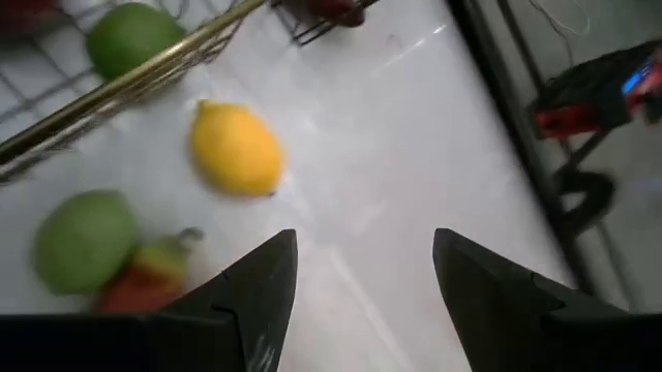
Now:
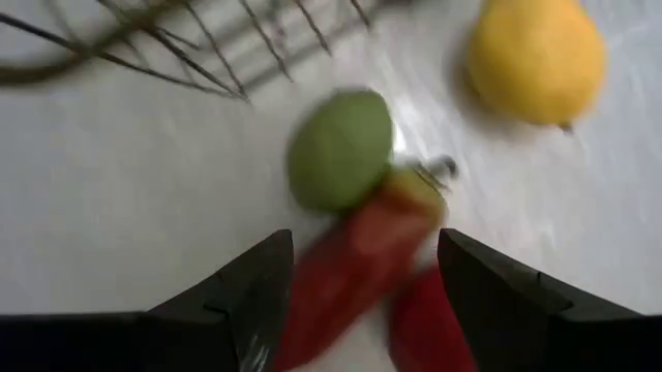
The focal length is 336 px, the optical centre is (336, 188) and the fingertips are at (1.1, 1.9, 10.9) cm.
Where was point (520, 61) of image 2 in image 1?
[221, 161]
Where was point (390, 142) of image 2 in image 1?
[134, 227]
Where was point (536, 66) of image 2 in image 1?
[233, 163]
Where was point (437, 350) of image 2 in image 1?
out of view
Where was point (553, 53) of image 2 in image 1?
[244, 152]
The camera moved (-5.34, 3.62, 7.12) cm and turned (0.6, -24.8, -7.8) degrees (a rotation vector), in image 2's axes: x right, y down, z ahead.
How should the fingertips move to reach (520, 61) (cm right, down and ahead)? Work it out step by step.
In image 1: (221, 161)
Lens distortion: small
Without the rotation = (221, 161) rotated by (-0.6, 24.8, 7.8) degrees = (375, 161)
Disparity in x = 375 - 520 = -145 px
Pixels from centre = 375 - 336 = 39 px
Depth = (focal length * move right - pixels from centre * move ahead) / disparity = (336 * (-5.34) - 39 * 7.12) / (-145) = (-1794.24 - 277.68) / (-145) = -2071.92 / (-145) = 14.3 cm
Right of the camera = (x - centre x) * depth / focal length = (520 - 336) * 14.3 / 336 = 7.8 cm
Down from the camera = (y - centre y) * depth / focal length = (61 - 188) * 14.3 / 336 = -5.4 cm
From the fingertips = (right, down, depth) - fingertips = (7.8, -5.4, 14.3) - (1.1, 1.9, 10.9) = (6.7, -7.3, 3.4) cm
Between the fingers? no
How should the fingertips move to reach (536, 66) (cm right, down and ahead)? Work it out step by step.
In image 1: (233, 163)
Lens distortion: small
Without the rotation = (233, 163) rotated by (-0.6, 24.8, 7.8) degrees = (385, 164)
Disparity in x = 385 - 536 = -151 px
Pixels from centre = 385 - 336 = 49 px
Depth = (focal length * move right - pixels from centre * move ahead) / disparity = (336 * (-5.34) - 49 * 7.12) / (-151) = (-1794.24 - 348.88) / (-151) = -2143.12 / (-151) = 14.2 cm
Right of the camera = (x - centre x) * depth / focal length = (536 - 336) * 14.2 / 336 = 8.5 cm
Down from the camera = (y - centre y) * depth / focal length = (66 - 188) * 14.2 / 336 = -5.2 cm
From the fingertips = (right, down, depth) - fingertips = (8.5, -5.2, 14.2) - (1.1, 1.9, 10.9) = (7.4, -7.1, 3.3) cm
Between the fingers? no
